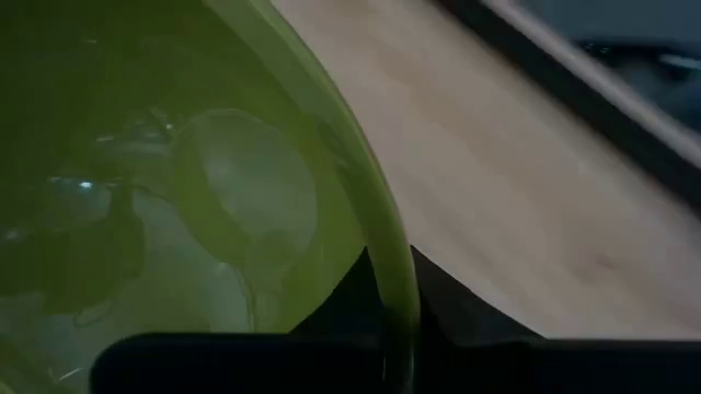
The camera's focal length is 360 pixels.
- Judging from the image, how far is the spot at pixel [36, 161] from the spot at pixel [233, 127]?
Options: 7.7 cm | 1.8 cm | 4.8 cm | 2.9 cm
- 7.7 cm
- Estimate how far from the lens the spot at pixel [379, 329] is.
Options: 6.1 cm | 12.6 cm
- 6.1 cm
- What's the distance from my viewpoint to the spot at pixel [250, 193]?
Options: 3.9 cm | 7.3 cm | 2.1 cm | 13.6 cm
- 13.6 cm
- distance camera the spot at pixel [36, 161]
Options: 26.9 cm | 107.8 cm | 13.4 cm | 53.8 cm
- 13.4 cm
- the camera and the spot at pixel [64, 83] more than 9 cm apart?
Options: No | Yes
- Yes
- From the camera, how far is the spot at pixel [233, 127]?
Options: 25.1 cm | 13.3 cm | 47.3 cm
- 13.3 cm
